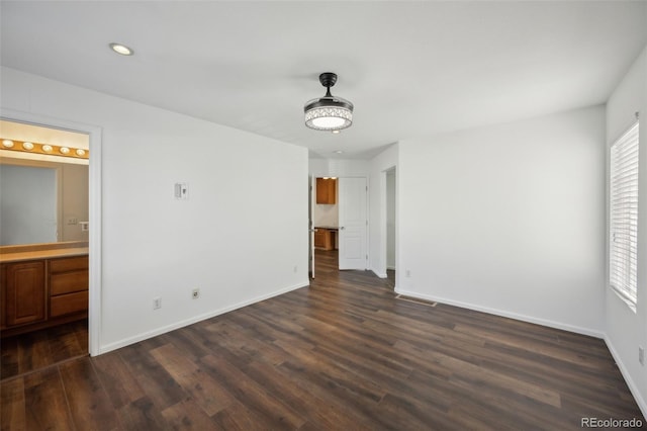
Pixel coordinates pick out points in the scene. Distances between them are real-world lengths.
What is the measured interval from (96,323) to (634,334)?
457cm

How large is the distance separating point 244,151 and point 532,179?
3763 mm

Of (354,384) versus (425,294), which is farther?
(425,294)

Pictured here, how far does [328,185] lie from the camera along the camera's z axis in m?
7.79

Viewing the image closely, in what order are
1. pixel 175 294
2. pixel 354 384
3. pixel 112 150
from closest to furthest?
pixel 354 384 < pixel 112 150 < pixel 175 294

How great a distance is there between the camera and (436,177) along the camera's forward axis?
3.95 m

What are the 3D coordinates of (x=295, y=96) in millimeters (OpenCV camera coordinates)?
(-274, -1169, 2582)

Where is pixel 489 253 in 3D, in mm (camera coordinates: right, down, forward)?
(2228, 508, 3516)

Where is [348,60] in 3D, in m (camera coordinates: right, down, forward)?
(0.18, -1.15, 1.95)

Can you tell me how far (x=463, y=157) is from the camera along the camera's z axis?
12.1ft

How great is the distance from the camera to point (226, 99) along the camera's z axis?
269 centimetres

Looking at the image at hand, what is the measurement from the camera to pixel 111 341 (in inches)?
103

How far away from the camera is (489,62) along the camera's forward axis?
1983 millimetres

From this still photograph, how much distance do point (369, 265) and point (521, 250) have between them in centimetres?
317

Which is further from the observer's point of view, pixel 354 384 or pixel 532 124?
pixel 532 124

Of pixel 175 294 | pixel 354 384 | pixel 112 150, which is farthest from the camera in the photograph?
pixel 175 294

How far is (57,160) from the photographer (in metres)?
3.64

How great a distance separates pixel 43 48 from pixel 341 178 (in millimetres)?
4767

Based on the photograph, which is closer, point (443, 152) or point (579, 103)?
point (579, 103)

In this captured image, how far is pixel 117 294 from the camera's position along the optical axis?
2658mm

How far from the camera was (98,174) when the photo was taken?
8.24 ft

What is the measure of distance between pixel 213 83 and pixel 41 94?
1434 millimetres

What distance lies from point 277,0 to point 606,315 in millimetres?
4151
